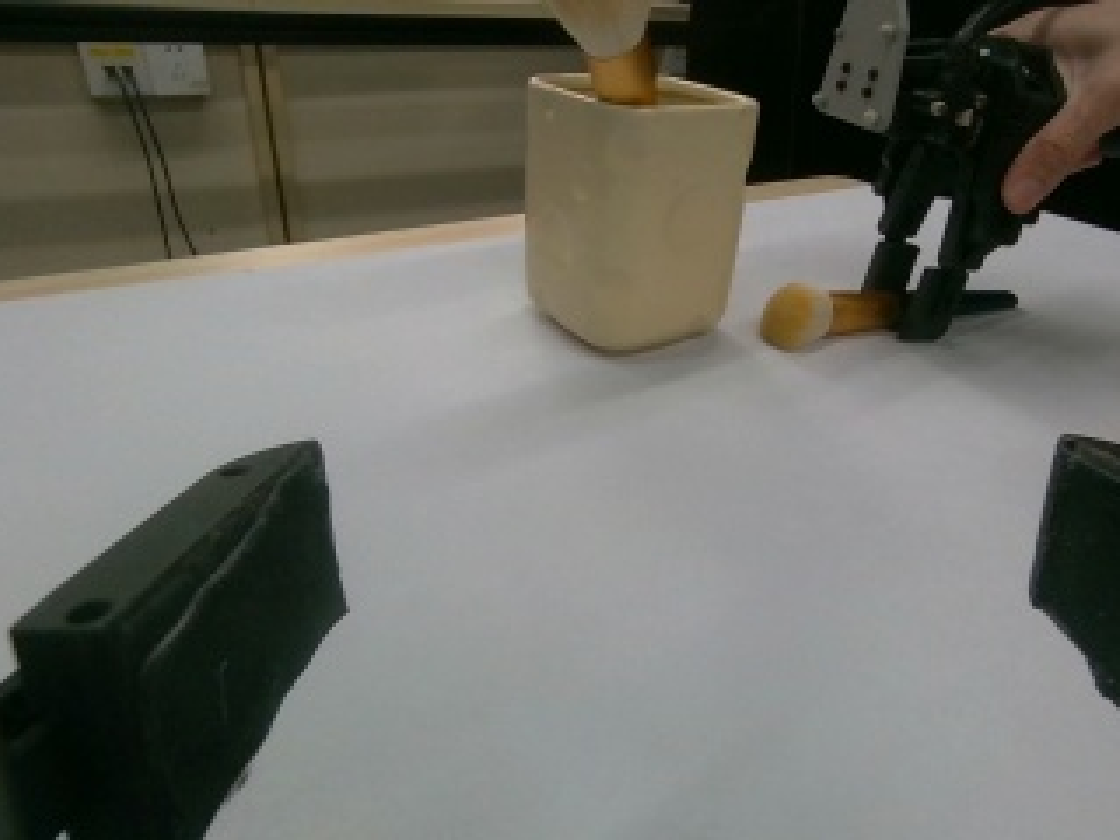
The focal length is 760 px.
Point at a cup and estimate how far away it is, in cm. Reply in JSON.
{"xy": [638, 211], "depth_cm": 31.1}
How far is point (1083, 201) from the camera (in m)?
0.98
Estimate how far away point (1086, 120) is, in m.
0.32
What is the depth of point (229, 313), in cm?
36.5
